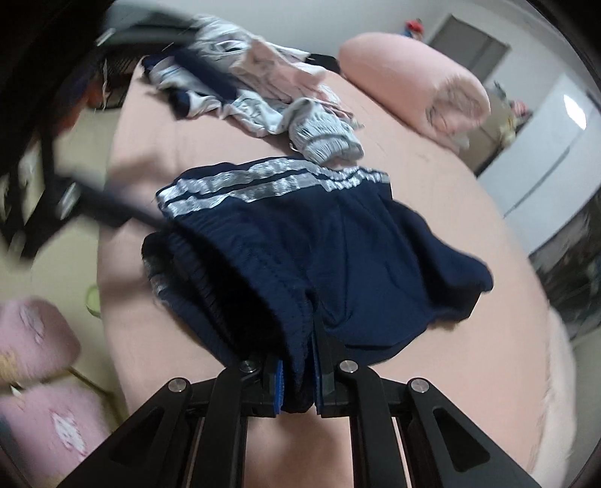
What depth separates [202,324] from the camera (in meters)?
0.11

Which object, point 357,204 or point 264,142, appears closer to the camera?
point 357,204

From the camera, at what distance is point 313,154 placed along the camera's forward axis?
23.3 centimetres

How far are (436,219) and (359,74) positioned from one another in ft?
2.69

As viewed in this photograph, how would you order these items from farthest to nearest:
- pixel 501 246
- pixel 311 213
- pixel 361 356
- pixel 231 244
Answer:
pixel 501 246 → pixel 311 213 → pixel 361 356 → pixel 231 244

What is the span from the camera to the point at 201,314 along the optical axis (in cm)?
10.8

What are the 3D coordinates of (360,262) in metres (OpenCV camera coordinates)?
(0.046, 0.000, 0.177)

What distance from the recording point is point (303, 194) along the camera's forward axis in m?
0.16

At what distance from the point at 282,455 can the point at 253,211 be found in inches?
5.67

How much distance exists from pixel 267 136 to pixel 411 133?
26.04 inches

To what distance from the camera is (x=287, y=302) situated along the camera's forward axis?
0.299 feet

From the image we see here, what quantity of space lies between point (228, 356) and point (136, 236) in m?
0.10

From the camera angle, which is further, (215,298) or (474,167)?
(474,167)

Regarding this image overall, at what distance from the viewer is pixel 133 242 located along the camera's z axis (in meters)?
0.13

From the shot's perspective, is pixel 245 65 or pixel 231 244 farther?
pixel 245 65

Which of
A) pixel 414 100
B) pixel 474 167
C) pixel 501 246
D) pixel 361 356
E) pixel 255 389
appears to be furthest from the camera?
pixel 474 167

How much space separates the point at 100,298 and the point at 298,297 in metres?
0.12

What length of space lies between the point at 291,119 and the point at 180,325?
8.92 inches

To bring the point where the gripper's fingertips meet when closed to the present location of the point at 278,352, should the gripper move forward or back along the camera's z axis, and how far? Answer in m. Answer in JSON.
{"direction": "back", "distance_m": 0.043}

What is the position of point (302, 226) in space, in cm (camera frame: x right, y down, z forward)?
(0.1, -2.4, 15.7)

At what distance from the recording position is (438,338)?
19.4 cm

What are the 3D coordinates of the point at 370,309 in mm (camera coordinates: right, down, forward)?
(49, 33, 157)

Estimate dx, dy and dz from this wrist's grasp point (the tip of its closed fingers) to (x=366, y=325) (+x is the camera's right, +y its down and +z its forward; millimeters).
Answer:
(42, 5, 17)

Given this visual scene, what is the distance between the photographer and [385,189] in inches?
9.68

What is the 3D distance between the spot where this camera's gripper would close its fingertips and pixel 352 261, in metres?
0.07

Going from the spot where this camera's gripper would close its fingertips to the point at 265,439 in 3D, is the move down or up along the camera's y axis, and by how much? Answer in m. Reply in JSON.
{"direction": "down", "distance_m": 0.057}

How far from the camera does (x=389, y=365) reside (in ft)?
0.51
